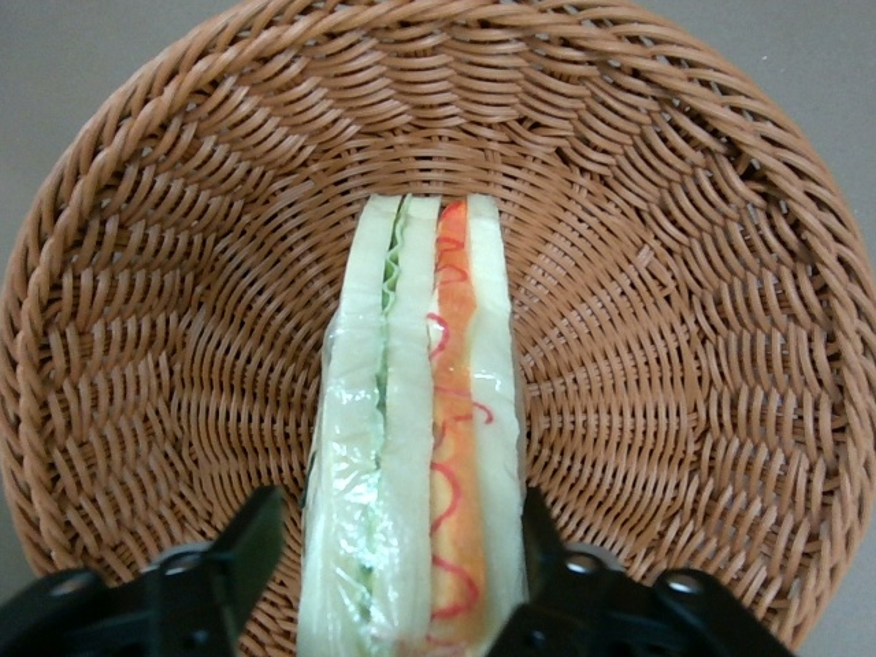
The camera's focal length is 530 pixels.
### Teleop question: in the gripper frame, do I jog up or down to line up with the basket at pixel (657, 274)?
It's up.

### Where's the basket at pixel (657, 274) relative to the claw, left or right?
That's right.

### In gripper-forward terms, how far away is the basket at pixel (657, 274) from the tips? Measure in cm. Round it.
Still 5 centimetres.

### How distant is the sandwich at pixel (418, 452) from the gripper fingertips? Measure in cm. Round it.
I estimate 4 centimetres.

